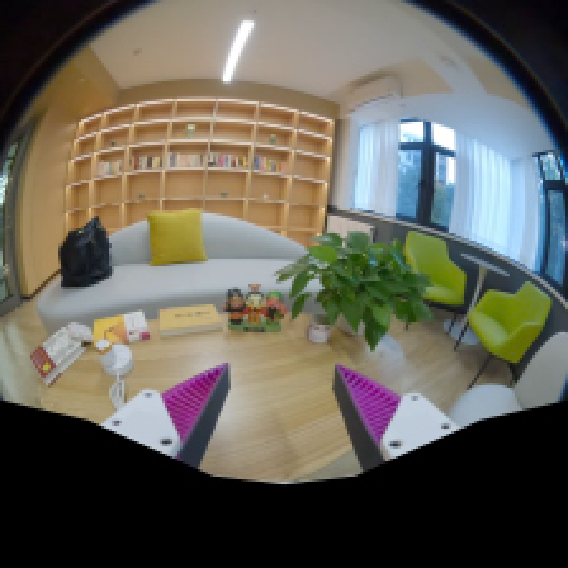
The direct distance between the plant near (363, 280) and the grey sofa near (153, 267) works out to 1.21 m.
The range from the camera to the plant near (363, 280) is 0.55 m.
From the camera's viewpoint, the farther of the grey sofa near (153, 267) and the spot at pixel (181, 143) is the spot at pixel (181, 143).
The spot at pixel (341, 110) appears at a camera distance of 2.42 m.
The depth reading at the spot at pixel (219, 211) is 2.72 m.
